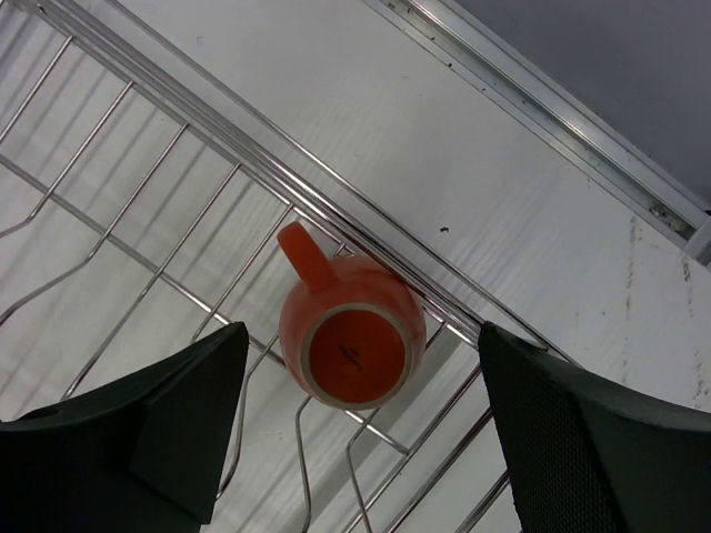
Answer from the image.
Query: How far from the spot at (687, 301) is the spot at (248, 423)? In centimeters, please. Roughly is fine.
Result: 25 centimeters
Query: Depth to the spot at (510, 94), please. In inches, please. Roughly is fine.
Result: 9 inches
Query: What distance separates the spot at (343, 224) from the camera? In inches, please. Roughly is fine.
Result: 9 inches
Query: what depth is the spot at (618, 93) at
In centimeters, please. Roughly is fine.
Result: 23 centimeters
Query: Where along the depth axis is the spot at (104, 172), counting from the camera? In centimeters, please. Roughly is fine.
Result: 22 centimeters
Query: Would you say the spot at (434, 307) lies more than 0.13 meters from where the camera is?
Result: yes
